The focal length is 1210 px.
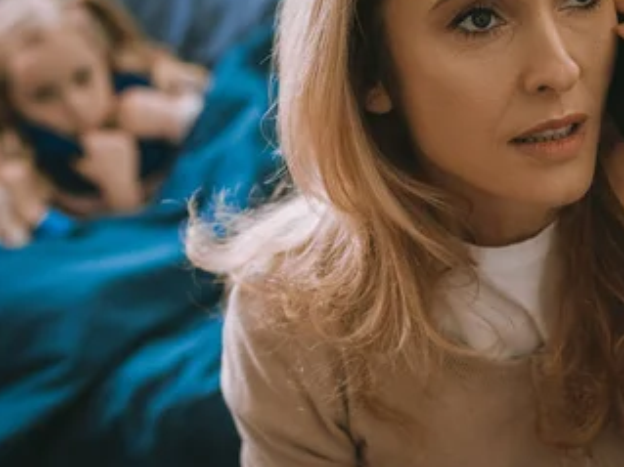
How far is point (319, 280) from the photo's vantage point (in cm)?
88

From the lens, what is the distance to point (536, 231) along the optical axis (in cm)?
91

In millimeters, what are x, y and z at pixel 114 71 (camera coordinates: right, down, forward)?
(-309, -254, 1903)

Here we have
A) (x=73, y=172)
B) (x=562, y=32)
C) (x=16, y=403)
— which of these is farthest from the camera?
(x=73, y=172)

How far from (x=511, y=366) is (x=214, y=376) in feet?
1.79

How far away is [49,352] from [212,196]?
1.01 feet

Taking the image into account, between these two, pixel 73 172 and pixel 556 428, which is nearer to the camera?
pixel 556 428

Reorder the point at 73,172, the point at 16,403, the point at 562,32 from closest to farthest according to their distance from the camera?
1. the point at 562,32
2. the point at 16,403
3. the point at 73,172

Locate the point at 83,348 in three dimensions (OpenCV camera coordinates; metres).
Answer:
(-0.27, 0.14, 1.44)

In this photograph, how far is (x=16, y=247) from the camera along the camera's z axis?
1.65 meters

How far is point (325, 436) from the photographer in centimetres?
89

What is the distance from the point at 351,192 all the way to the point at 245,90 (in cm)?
96

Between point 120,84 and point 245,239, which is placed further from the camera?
point 120,84

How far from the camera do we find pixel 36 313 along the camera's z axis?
1.47 metres

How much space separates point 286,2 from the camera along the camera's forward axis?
2.86 feet

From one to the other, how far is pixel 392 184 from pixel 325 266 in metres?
0.08

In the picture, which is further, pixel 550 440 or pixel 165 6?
pixel 165 6

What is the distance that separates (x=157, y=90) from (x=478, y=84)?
1173 millimetres

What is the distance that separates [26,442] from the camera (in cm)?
141

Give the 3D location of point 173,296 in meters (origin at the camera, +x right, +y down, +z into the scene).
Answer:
(-0.17, 0.08, 1.53)

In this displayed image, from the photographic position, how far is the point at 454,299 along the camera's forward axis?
91 cm

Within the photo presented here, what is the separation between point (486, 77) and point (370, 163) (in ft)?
0.35

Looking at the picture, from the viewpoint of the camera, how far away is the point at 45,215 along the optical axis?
175cm
